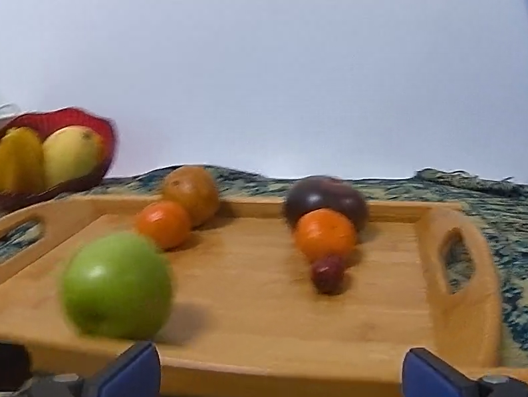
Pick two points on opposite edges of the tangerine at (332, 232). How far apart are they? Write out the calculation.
True size ≈ 4.3 cm
Opposite edges: (293, 237), (355, 230)
Apparent size = √((355 - 293)² + (237 - 230)²) = 62 px
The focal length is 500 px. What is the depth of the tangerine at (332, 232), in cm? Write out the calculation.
Distance from the camera = focal length × true size / apparent size = 500 × 4.3 / 62 = 34.7 cm
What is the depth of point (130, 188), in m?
0.632
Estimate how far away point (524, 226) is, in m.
0.452
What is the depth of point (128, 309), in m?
0.241
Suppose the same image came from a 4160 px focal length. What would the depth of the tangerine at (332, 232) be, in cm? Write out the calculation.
Distance from the camera = focal length × true size / apparent size = 4160 × 4.3 / 62 = 288.5 cm
